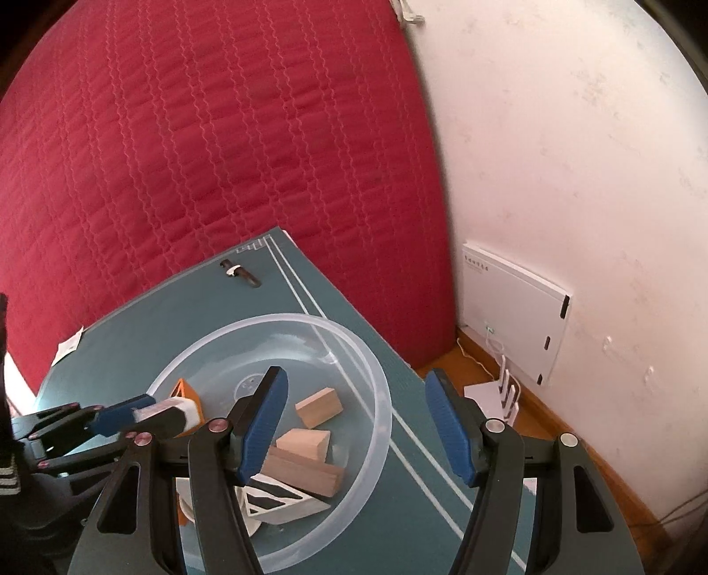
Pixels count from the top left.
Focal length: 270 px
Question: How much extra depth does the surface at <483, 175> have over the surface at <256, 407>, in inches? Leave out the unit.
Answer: 20.5

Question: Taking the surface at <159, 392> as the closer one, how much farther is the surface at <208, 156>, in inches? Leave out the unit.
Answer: 11.4

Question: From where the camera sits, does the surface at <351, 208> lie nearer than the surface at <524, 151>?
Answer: No

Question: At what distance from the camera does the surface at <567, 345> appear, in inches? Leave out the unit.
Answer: 21.0

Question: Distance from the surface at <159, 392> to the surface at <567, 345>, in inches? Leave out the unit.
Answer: 31.4

